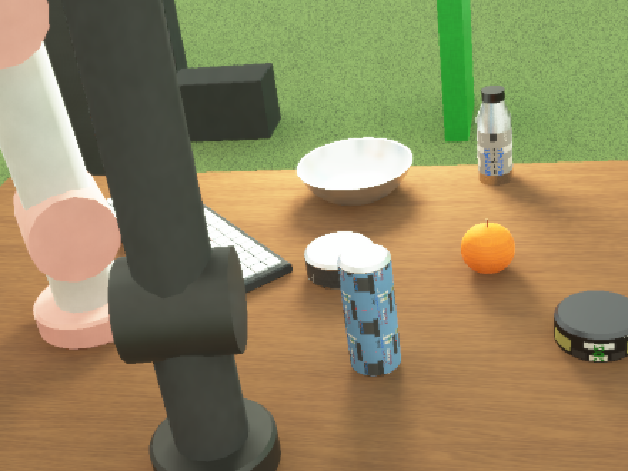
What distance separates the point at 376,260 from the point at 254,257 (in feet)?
0.977

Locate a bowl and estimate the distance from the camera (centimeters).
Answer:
[356,170], 137.8 centimeters

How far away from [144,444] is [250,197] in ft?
1.697

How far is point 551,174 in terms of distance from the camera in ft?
4.306

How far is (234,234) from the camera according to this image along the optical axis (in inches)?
49.05

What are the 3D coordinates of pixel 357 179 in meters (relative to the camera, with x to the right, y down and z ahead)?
(0.062, -0.081, 1.368)

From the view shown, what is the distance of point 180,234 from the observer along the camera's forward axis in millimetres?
743

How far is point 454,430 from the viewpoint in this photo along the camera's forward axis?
89.8 cm

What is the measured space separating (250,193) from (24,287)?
351 millimetres

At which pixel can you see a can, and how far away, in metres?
(598, 326), 0.952 metres

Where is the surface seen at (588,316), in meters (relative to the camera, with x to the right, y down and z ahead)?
(0.275, 0.081, 0.968)

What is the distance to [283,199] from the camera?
53.29 inches

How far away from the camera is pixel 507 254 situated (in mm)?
1092

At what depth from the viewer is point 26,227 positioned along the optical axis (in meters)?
1.021

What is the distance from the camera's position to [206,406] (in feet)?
2.688

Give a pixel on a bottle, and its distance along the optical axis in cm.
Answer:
(494,137), 127.1 cm
